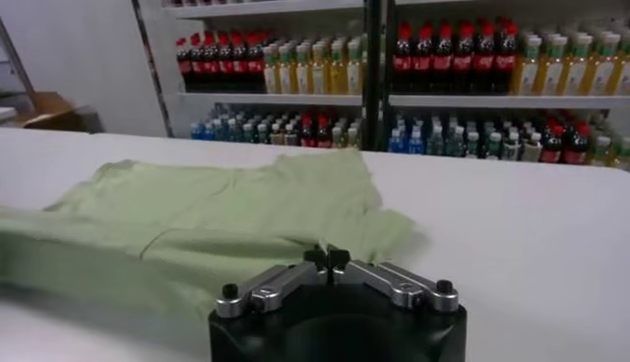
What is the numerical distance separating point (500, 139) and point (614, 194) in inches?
33.28

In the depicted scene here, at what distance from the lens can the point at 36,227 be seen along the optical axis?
14.48 inches

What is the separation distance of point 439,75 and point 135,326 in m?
1.244

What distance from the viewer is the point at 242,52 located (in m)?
1.401

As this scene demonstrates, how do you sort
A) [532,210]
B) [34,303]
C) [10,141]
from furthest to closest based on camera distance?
[10,141]
[532,210]
[34,303]

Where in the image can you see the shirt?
[198, 221]

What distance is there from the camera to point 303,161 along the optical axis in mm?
622

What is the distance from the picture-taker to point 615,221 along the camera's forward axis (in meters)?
0.433

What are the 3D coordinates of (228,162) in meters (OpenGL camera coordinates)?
(-0.180, 0.045, -0.655)

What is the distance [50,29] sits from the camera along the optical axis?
2.340 metres

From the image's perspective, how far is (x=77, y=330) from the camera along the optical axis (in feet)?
1.094

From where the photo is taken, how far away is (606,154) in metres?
1.175

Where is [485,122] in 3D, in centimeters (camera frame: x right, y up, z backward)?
(72.4, 27.1, -140.5)

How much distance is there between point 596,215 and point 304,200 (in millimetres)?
411

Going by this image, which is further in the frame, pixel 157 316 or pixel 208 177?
pixel 208 177

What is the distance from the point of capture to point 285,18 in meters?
1.554

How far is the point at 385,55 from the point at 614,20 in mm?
920

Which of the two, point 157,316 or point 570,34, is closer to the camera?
point 157,316
